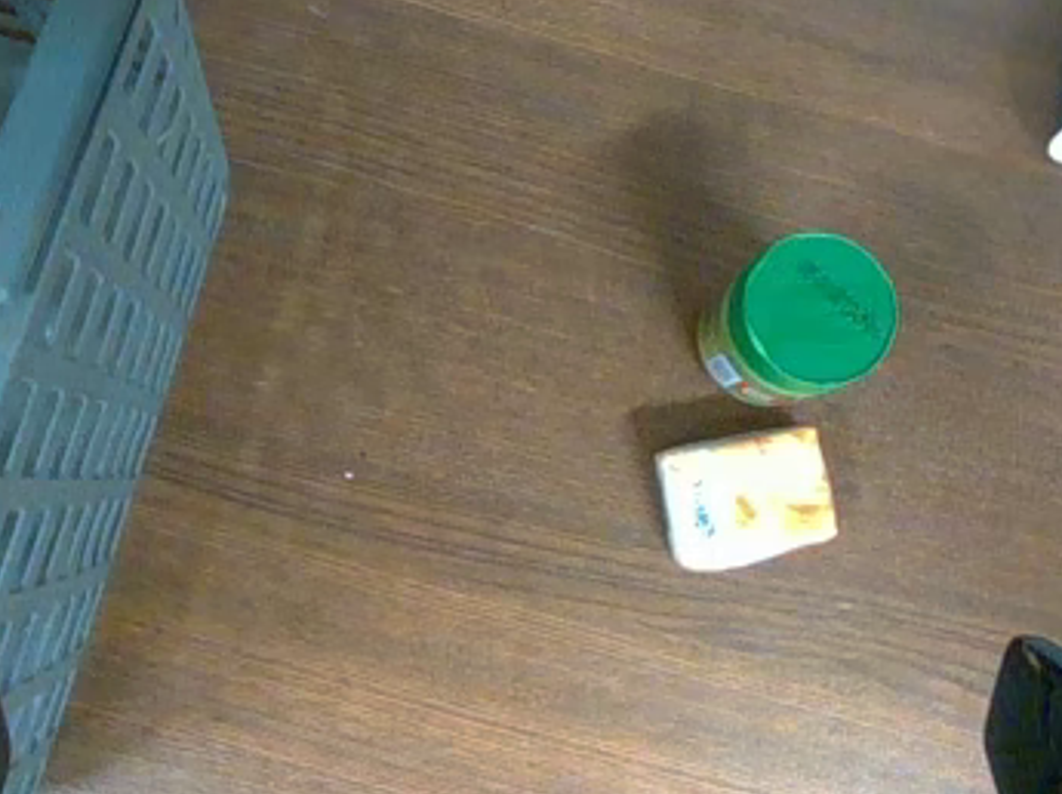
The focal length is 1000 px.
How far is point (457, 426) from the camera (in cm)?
49.0
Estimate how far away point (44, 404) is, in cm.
29.0
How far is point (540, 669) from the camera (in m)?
0.473
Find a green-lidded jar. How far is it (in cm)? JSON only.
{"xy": [798, 327], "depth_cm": 42.0}
